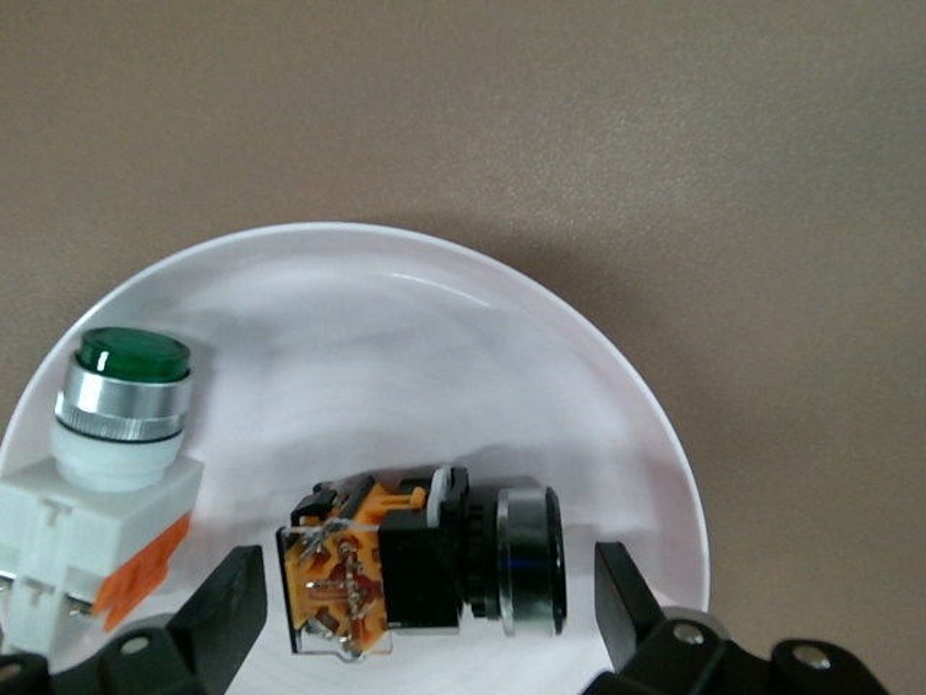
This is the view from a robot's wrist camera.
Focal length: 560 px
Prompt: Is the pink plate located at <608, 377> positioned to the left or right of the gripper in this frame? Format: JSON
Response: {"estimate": "right"}

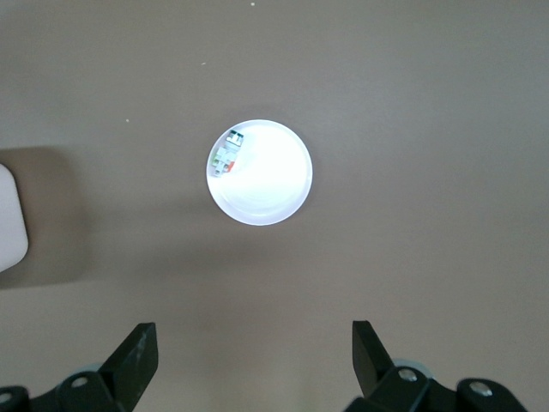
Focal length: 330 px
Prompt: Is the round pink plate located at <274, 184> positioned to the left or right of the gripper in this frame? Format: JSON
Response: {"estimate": "right"}

